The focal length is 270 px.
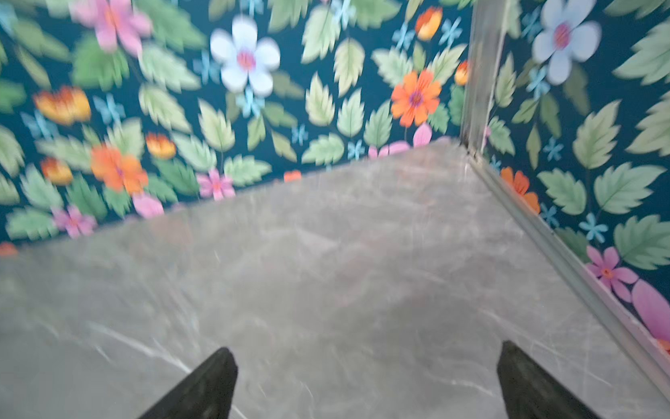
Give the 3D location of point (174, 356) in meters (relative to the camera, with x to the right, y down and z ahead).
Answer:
(-0.170, 0.147, 0.307)

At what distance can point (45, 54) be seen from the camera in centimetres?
35.7

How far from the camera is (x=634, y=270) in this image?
0.850ft

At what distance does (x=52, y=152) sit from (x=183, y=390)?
522mm

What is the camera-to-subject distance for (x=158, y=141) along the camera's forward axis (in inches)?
17.06

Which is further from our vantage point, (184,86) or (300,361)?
(184,86)

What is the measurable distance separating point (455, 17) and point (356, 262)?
0.342m

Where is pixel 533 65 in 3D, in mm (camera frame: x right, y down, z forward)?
(261, -176, 329)

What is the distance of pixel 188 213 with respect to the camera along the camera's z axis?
48.0 cm

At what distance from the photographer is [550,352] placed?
0.731 feet

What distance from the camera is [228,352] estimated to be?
95mm

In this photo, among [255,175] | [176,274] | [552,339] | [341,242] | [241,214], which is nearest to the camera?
[552,339]

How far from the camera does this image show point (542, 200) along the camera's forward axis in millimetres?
366

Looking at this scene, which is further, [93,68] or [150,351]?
[93,68]

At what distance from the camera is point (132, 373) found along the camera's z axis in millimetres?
306

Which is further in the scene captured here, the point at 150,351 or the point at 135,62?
the point at 135,62

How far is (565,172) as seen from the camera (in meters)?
0.318

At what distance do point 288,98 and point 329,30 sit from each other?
0.345 ft

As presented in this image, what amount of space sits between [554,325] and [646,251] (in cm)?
12.6

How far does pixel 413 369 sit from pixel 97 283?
0.439 meters

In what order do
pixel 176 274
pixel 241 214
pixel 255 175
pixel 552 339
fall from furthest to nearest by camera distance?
pixel 255 175 > pixel 241 214 > pixel 176 274 > pixel 552 339

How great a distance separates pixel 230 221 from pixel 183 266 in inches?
3.39

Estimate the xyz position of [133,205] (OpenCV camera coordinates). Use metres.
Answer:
(-0.341, -0.006, 0.495)
